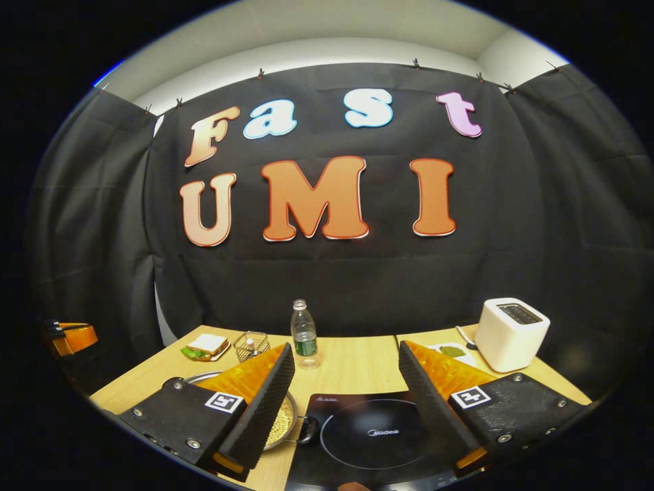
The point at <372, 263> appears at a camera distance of 27.1 in.
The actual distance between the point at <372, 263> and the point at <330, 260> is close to 5.4 in.
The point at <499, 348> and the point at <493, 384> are 18.1 in apart.
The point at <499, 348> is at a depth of 12.8 in.
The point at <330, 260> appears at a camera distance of 27.7 in.
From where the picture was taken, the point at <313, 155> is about 27.0 in away.
